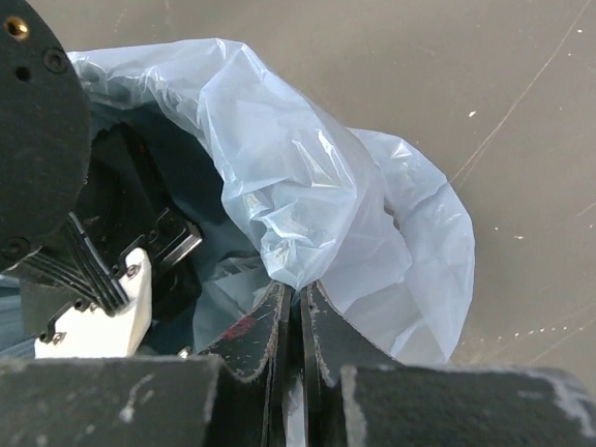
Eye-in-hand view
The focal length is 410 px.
Input: What's the z-distance of the surface at (69, 12) from the camera? Answer in a sentence.
Output: The camera is separated from the surface at (69, 12) by 47.5 cm.
Input: Given the surface at (176, 2) and the surface at (471, 343), return the one farther from the camera. Answer in a sentence.
Output: Of the two, the surface at (176, 2) and the surface at (471, 343), the farther is the surface at (176, 2).
Input: Check if the surface at (244, 205) is closer to camera than the surface at (308, 85). Yes or no?
Output: yes
Input: How far does the surface at (505, 100) lie from the point of view of this shot? Answer in a sentence.
Output: Looking through the camera, the surface at (505, 100) is about 34.2 cm away.
Input: How far does the camera sit from the surface at (439, 166)? Answer in a sentence.
Output: The estimated depth of the surface at (439, 166) from the camera is 35.4 cm.
Input: Length of the straight line joining the surface at (244, 205) and the surface at (439, 166)? Answer in a sentence.
Output: Going straight from the surface at (244, 205) to the surface at (439, 166) covers 26.9 cm.
